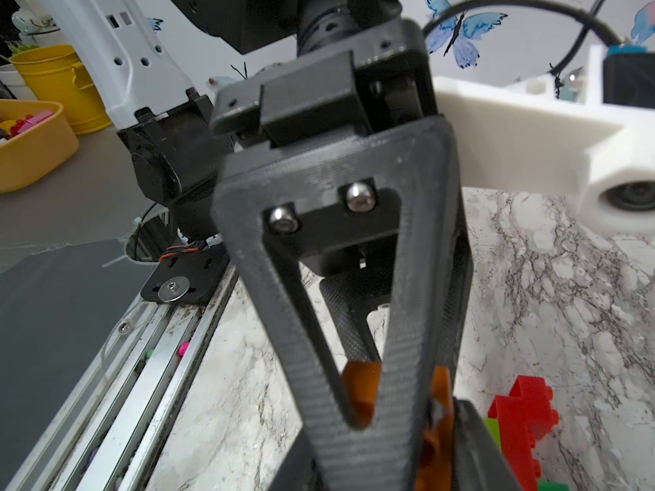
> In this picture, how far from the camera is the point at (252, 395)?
around 29cm
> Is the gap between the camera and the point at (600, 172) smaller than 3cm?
no
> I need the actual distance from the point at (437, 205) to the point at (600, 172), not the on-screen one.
around 5cm
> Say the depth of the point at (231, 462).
around 26cm
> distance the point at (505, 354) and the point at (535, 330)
around 4cm
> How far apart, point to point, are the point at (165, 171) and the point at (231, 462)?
around 23cm
